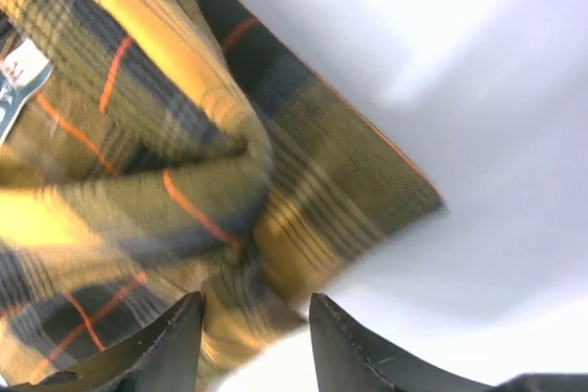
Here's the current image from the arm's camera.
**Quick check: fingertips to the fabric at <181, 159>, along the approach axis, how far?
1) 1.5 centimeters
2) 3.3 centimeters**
2

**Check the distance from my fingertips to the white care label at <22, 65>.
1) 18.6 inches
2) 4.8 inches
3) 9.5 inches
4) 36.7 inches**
2

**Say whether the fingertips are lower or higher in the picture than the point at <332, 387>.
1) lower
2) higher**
2

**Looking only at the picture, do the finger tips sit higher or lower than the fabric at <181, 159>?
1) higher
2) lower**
2

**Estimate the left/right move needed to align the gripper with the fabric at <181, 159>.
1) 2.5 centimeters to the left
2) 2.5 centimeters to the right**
1

